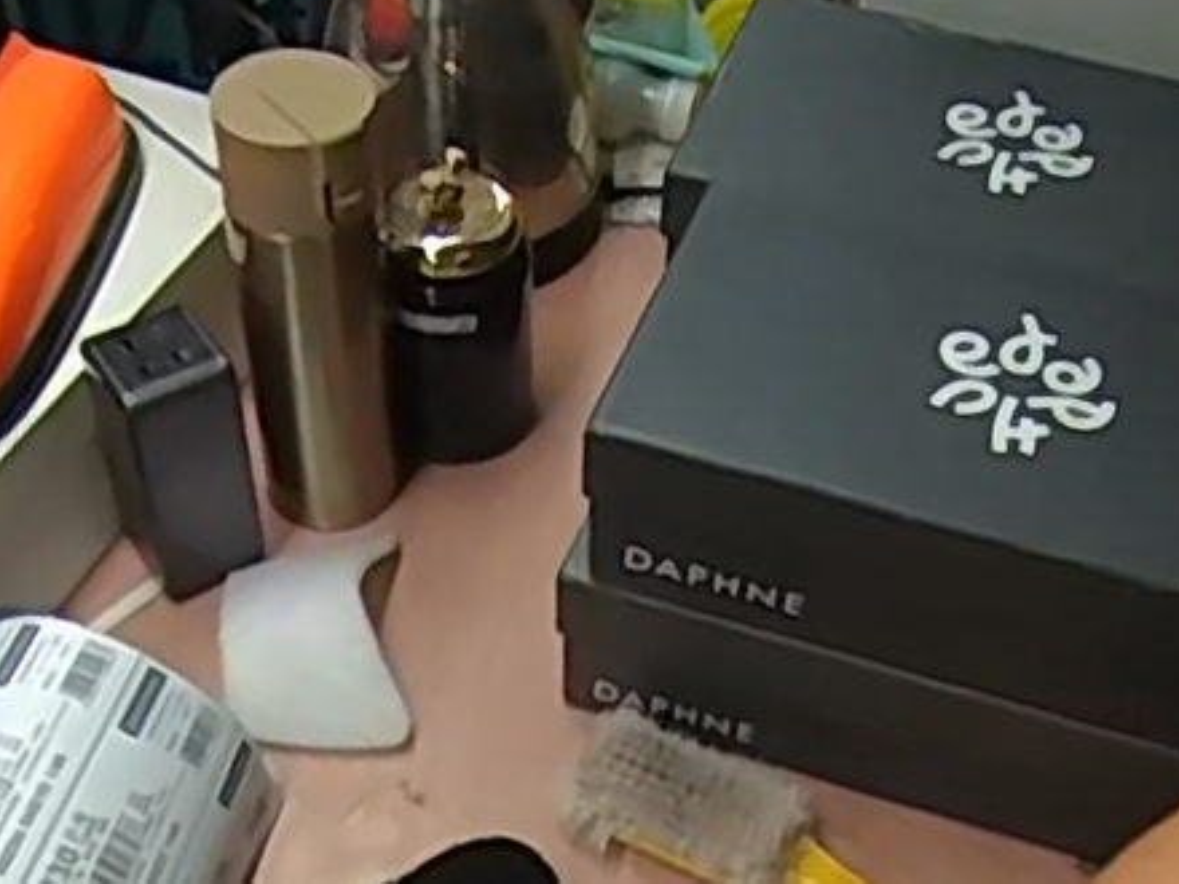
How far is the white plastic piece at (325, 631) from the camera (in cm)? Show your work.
Endpoints: (319, 547), (319, 752)
Actual size ≈ 9.0 cm
Size in the image = 752 − 547 = 205 px
Focal length ≈ 1610 px
Depth = focal length × actual size / size in the image = 1610 × 9.0 / 205 = 70.7 cm
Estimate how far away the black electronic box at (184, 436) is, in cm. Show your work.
Endpoints: (140, 315), (211, 588)
Actual size ≈ 12.5 cm
Size in the image = √((211 − 140)² + (588 − 315)²) = 282 px
Depth = focal length × actual size / size in the image = 1610 × 12.5 / 282 = 71.4 cm
